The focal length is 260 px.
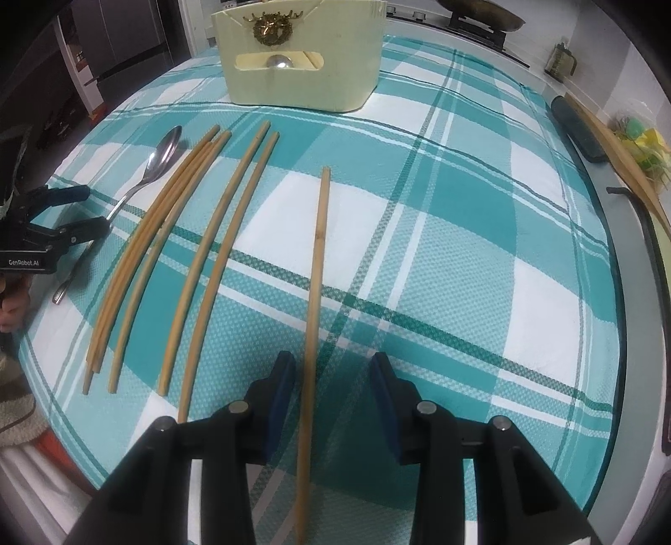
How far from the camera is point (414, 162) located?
0.593ft

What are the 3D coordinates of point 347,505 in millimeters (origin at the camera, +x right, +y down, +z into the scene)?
(8, 106, 94)

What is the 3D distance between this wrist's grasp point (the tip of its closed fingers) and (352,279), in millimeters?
45

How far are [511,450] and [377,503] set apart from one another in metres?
0.078

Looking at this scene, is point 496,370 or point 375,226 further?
point 375,226

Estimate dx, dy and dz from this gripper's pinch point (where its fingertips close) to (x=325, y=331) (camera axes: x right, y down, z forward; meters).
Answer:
(-0.004, -0.015, 0.001)

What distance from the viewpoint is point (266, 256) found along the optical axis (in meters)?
0.147

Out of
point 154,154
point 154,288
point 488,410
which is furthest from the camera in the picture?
point 154,154

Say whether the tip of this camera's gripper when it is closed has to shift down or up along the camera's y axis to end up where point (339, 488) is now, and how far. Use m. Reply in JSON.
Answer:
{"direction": "down", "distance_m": 0.060}

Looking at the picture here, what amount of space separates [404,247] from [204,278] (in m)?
0.122

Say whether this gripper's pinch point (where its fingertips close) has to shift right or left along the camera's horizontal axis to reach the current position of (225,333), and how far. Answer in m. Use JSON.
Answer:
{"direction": "left", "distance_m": 0.057}

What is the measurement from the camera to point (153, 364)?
0.390 ft

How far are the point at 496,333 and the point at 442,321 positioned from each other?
3.7 centimetres

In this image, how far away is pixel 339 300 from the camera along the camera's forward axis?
0.136 m

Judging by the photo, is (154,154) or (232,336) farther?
(154,154)

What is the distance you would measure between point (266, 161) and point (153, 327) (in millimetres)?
144

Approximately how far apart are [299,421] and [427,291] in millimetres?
97

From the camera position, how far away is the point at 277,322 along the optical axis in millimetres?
132

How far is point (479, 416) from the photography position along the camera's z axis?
11.0 centimetres

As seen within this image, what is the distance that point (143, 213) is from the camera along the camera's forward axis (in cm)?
16.2

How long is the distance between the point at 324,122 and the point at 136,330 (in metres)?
0.226

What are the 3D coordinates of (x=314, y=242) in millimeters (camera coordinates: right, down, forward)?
(-10, -28, 150)

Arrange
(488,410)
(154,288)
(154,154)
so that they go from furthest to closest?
(154,154) → (154,288) → (488,410)

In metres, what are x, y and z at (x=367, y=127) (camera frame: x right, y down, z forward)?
(0.033, -0.148, 0.199)

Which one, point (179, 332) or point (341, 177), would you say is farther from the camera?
point (341, 177)

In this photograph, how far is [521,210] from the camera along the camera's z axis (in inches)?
6.54

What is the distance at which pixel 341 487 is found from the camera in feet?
0.323
